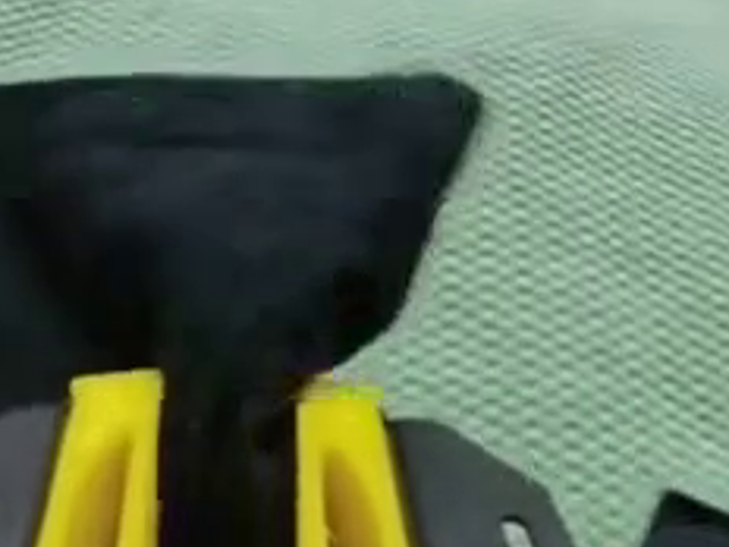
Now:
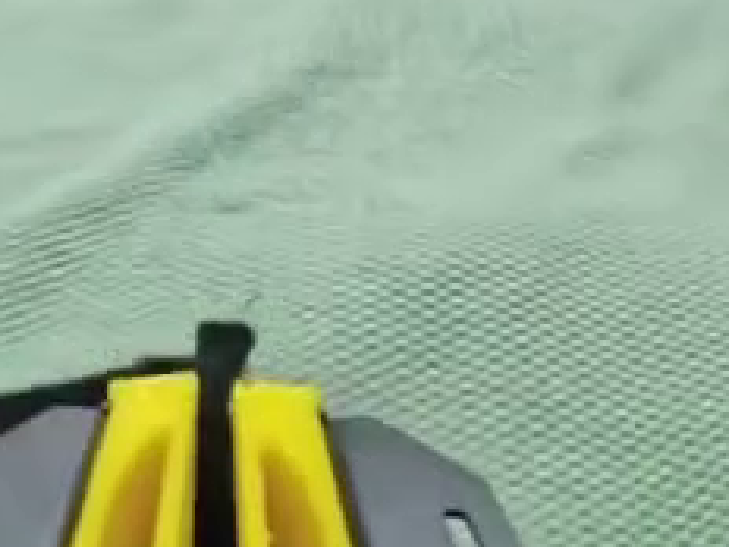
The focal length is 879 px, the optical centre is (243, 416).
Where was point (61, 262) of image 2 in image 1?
[48, 13]
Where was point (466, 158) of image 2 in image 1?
out of view
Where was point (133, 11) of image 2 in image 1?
out of view
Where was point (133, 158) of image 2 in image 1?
out of view
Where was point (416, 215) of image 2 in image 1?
out of view
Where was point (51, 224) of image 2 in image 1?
out of view
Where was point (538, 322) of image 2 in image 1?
[565, 124]
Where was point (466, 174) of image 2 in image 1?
out of view
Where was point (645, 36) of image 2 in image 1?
out of view
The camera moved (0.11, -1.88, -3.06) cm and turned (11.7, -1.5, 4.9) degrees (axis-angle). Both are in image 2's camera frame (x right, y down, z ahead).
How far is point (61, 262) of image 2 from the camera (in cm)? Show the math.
In image 1: (48, 13)
Lens distortion: too large to triangulate
Depth by eye ≈ 42.7 cm
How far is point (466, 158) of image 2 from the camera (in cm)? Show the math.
In image 1: out of view, so can't triangulate
Depth by eye ≈ 46.9 cm
